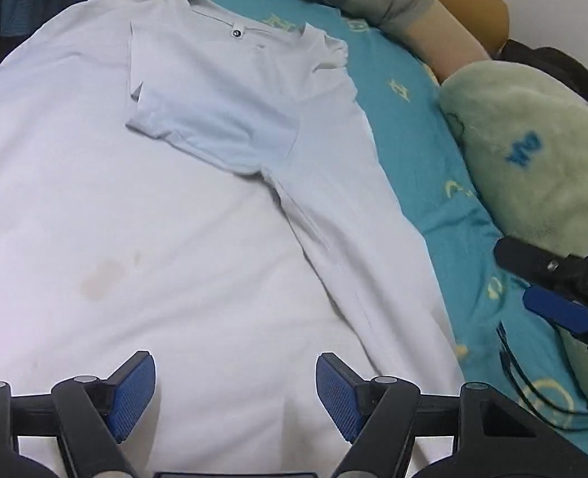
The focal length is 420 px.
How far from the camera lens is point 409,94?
0.593 metres

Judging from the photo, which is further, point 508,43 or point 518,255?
point 508,43

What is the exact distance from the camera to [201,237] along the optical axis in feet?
0.853

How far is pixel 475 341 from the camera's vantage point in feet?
1.126

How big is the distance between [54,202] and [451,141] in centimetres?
50.7

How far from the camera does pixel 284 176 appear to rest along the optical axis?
0.321 metres

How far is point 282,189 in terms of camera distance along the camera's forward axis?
307mm

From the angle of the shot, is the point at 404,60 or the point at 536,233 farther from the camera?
the point at 404,60

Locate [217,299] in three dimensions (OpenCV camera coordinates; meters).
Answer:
(-0.043, 0.035, 0.234)

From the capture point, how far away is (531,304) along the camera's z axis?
0.861 feet

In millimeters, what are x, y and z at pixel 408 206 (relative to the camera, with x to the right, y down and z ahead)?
(113, -32, 401)

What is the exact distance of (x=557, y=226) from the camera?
0.412 metres

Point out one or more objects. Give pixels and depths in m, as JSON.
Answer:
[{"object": "bed", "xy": [412, 93], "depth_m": 0.601}, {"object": "green plush blanket", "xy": [569, 160], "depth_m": 0.414}, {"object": "white long-sleeved shirt", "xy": [76, 183], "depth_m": 0.252}]

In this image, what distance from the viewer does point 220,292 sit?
237mm

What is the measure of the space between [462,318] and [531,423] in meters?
0.294

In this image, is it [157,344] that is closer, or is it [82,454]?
[82,454]

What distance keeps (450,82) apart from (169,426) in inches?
22.18

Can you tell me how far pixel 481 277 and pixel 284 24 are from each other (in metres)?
0.441
